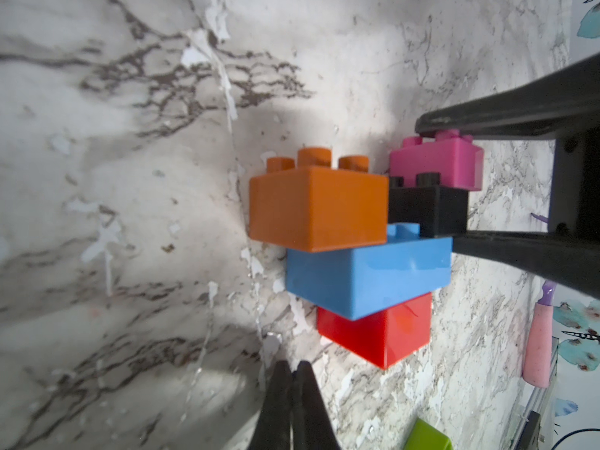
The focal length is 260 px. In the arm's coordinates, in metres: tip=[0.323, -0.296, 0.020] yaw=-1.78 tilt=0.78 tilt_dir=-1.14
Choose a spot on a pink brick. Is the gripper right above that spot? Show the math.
Pink brick: pixel (450, 156)
Going straight down, the gripper lands at: (289, 371)
Error right in the picture ≈ 0.052 m
Error up in the picture ≈ 0.074 m
Picture right, in the arm's axes = (cos(yaw), sin(yaw)) = (cos(-1.78), sin(-1.78)) = (-0.208, -0.978)
Picture up, in the arm's axes = (-sin(yaw), cos(yaw)) = (0.978, -0.208)
Move = error right × picture right + error up × picture up = 0.052 × (-0.208, -0.978) + 0.074 × (0.978, -0.208) = (0.062, -0.066) m
New position = tip + move = (0.323, -0.296) + (0.062, -0.066) = (0.385, -0.362) m
Distance to move = √(0.062² + (-0.066)²) = 0.091 m
Lined up (within 0.02 m)? 0.091 ≥ 0.02, so no
